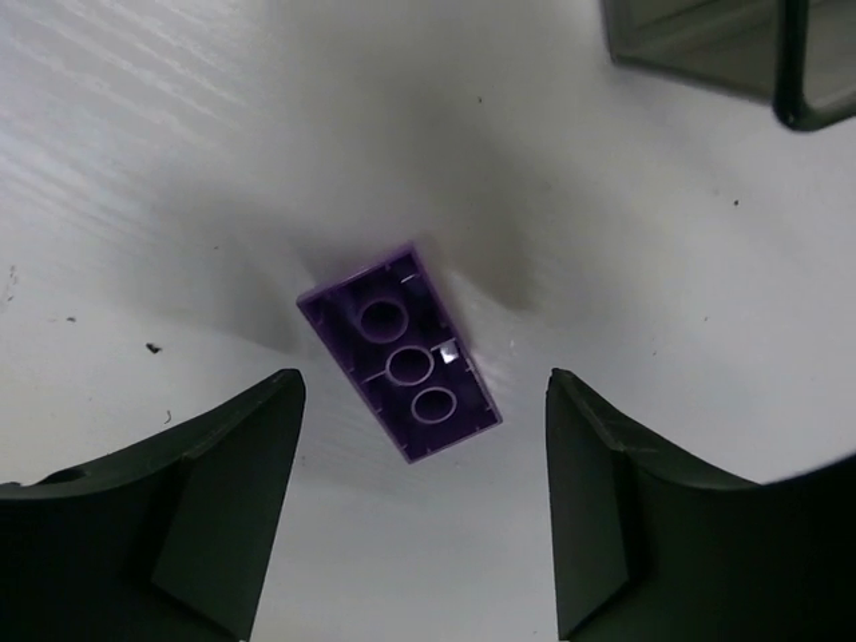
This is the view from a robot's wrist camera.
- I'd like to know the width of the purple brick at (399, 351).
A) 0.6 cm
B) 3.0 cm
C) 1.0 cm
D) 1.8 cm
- B)
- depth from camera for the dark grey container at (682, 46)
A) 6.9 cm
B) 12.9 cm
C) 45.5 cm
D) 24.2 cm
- B)
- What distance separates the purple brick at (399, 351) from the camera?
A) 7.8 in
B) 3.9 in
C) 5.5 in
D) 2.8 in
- C)
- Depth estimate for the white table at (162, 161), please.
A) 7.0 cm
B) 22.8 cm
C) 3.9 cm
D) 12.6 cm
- D)
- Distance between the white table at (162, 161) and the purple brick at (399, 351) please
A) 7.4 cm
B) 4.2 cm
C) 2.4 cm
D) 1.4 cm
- A)
